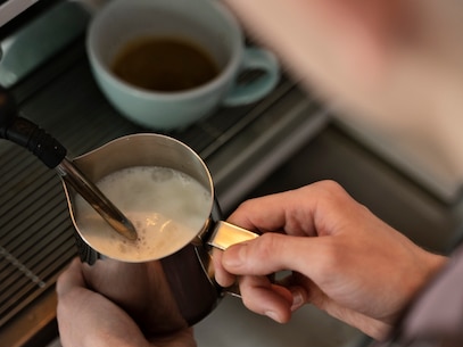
- The stainless steel milk pitcher at (166, 274) width? Use inches.
- I'd say 4.0 inches.
